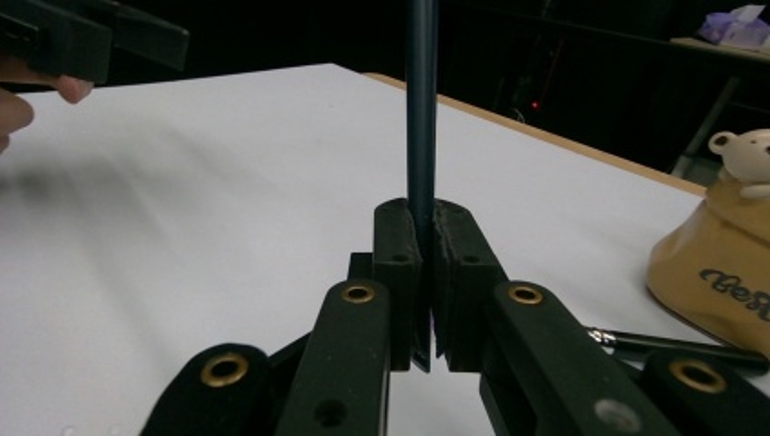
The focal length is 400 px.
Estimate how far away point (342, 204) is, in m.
0.279
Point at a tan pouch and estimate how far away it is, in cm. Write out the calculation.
Pixel: (709, 260)
Edge pixels: (708, 188), (708, 331)
Apparent size = 331 - 188 = 143 px
True size: about 7.3 cm
Distance = focal length * true size / apparent size = 400 * 7.3 / 143 = 20.4 cm
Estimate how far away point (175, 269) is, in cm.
20.8
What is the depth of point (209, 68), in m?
1.154
